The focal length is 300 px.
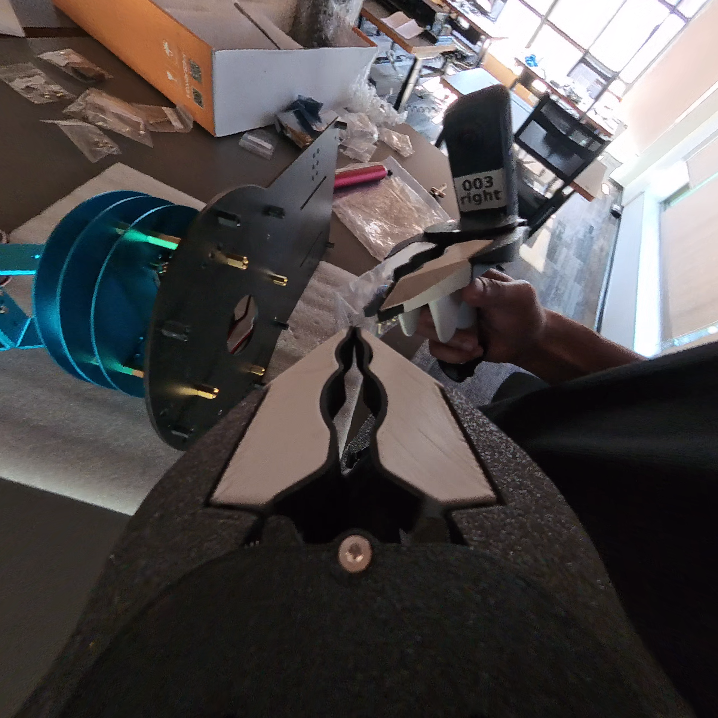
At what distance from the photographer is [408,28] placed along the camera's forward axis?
1.963m

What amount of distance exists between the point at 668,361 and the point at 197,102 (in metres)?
0.534

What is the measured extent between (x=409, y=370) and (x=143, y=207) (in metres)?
0.170

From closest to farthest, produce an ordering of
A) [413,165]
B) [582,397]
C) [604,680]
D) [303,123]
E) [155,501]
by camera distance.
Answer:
[604,680]
[155,501]
[582,397]
[303,123]
[413,165]

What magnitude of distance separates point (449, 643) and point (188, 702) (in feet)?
0.112

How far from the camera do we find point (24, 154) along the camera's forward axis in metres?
0.280

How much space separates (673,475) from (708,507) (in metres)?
0.017

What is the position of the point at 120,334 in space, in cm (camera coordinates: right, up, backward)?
(-12.2, 1.2, -15.4)

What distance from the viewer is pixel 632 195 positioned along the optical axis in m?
4.241

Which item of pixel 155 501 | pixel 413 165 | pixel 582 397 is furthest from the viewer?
pixel 413 165

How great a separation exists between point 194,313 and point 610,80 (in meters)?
5.332

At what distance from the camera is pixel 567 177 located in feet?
5.865

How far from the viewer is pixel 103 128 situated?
326 mm

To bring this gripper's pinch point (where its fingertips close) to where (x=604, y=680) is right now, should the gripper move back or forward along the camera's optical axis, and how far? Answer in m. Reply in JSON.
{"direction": "back", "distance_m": 0.113}

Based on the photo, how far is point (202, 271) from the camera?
13.3 cm

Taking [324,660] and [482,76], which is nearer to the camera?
[324,660]

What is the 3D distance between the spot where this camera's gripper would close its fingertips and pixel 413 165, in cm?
51.4

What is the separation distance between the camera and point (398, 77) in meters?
3.454

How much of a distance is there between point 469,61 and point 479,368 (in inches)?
142.34

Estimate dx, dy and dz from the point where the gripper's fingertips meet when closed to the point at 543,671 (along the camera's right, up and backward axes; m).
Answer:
(0.024, -0.056, 0.113)

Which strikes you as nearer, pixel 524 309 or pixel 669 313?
pixel 524 309

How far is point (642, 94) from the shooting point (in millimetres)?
4112

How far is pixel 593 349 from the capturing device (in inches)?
11.47

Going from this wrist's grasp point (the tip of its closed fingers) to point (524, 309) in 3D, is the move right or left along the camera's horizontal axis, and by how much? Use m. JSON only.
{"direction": "right", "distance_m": 0.138}

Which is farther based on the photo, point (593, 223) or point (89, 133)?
point (593, 223)

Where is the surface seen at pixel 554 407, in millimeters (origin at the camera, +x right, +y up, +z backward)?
(175, -43, -270)

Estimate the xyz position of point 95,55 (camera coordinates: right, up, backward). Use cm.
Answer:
(-32.7, 37.7, -37.5)
